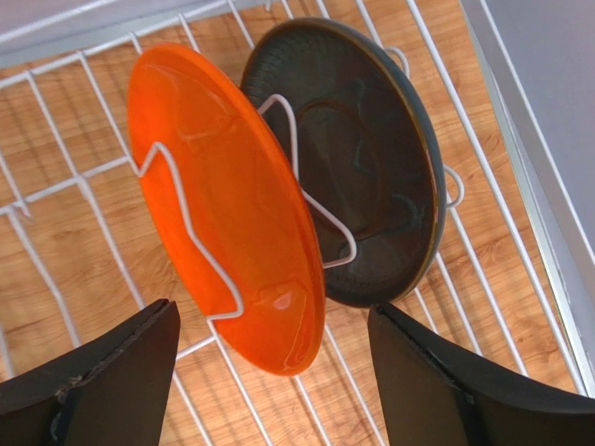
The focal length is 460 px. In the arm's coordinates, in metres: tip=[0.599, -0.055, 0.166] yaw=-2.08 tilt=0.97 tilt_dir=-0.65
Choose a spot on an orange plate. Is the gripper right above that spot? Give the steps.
Orange plate: at (192, 113)
Where the gripper would land: (252, 305)
Error right in the picture: about -0.024 m
Error up in the picture: about 0.069 m
Picture right, in the arm's axes = (cos(yaw), sin(yaw)) = (cos(-2.08), sin(-2.08)) = (-0.487, -0.873)
Picture up, in the arm's axes = (-sin(yaw), cos(yaw)) = (0.873, -0.487)
Move = error right * picture right + error up * picture up = -0.024 * (-0.487, -0.873) + 0.069 * (0.873, -0.487) = (0.072, -0.013) m
New position = tip + move = (0.599, -0.055) + (0.072, -0.013) = (0.671, -0.068) m
Distance to move = sqrt(0.072^2 + (-0.013)^2) = 0.073 m
Lined up (within 0.02 m)? 0.073 >= 0.02, so no
